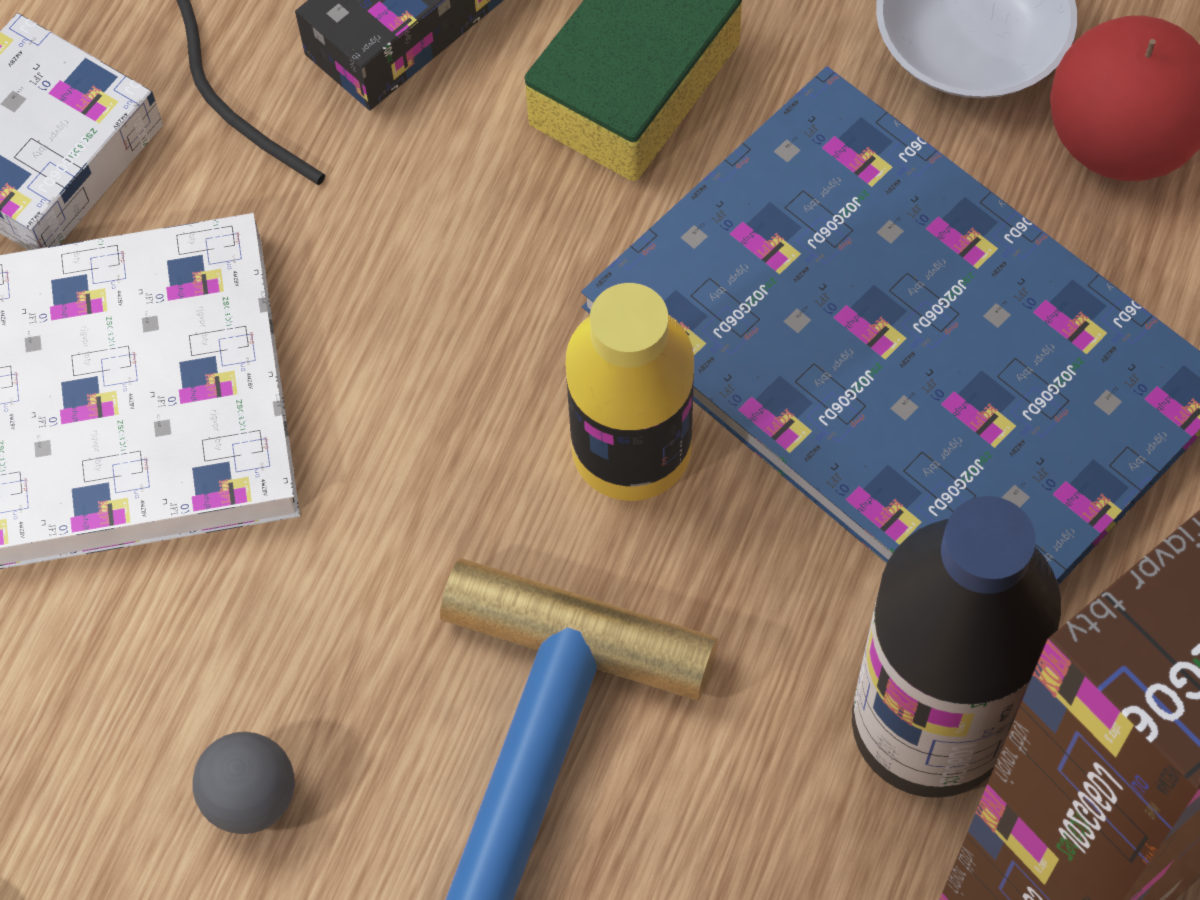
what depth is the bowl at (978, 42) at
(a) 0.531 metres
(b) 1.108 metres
b
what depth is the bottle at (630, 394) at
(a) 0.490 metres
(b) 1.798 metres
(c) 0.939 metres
c
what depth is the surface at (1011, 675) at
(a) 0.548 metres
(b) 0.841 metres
b
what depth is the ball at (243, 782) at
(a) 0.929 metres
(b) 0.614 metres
a
